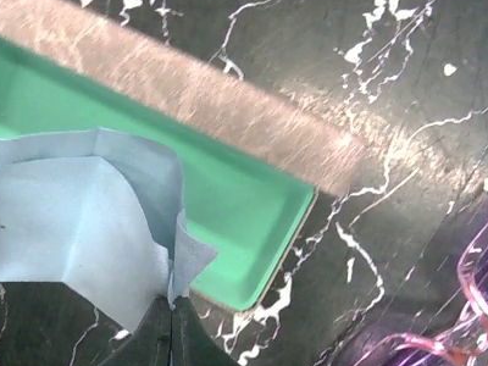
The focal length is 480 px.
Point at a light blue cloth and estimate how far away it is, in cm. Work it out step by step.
Location: (83, 206)
Opposite edges: (67, 284), (105, 130)
Size in pixels = sqrt((105 - 67)**2 + (284 - 130)**2) = 159 px
Actual size ~ 5.4 cm
Depth = focal length * actual size / size in pixels = 480 * 5.4 / 159 = 16.3 cm
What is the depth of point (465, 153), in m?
0.19
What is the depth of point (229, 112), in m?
0.13
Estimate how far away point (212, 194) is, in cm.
21.4
